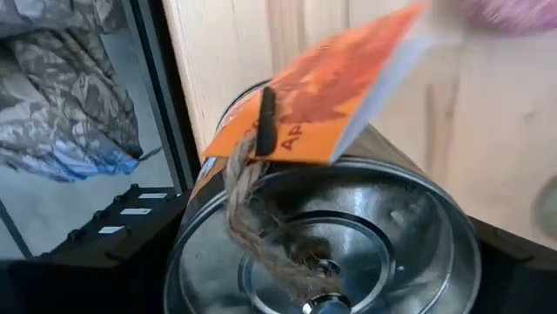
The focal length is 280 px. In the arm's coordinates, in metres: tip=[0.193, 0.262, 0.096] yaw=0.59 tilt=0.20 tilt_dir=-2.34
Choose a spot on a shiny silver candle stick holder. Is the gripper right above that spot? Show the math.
Shiny silver candle stick holder: at (324, 240)
Where the gripper would land: (304, 203)
Gap right in the image ≈ 0.008 m
Gap up in the image ≈ 0.009 m, ignoring height (the point only appears below the landing spot because of the viewpoint)
Image right, in the arm's axes = (cos(yaw), sin(yaw)) = (cos(0.59), sin(0.59)) = (0.831, 0.556)
Image up, in the arm's axes = (-sin(yaw), cos(yaw)) = (-0.556, 0.831)
Move = gap right * image right + gap up * image up = 0.008 * (0.831, 0.556) + 0.009 * (-0.556, 0.831) = (0.002, 0.012) m
Target = tip + move = (0.193, 0.262) + (0.002, 0.012) = (0.195, 0.274) m
Length of the move = sqrt(0.002^2 + 0.012^2) = 0.012 m
Lined up (within 0.02 m)? 0.012 < 0.02, so yes
